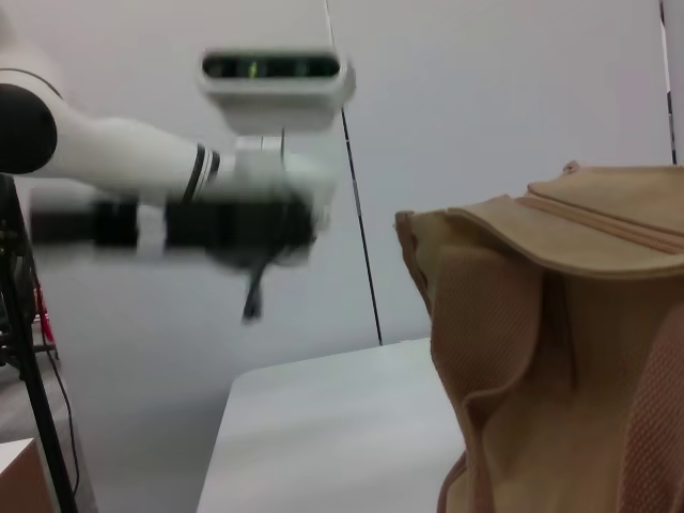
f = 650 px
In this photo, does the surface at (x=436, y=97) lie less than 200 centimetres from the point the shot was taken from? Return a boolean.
true
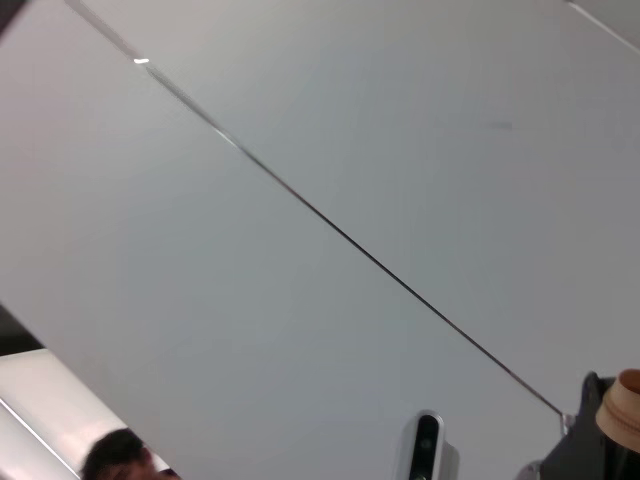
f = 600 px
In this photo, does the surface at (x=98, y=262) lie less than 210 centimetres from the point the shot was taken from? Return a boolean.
true
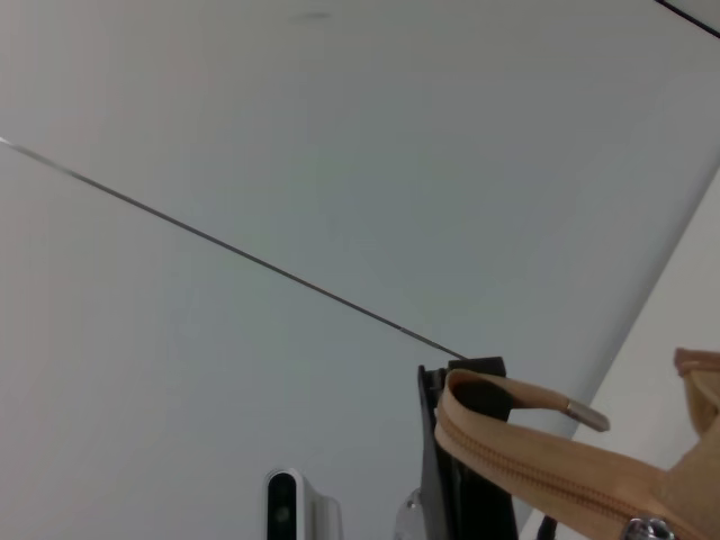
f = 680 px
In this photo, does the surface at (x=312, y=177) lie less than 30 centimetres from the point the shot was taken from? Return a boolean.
false
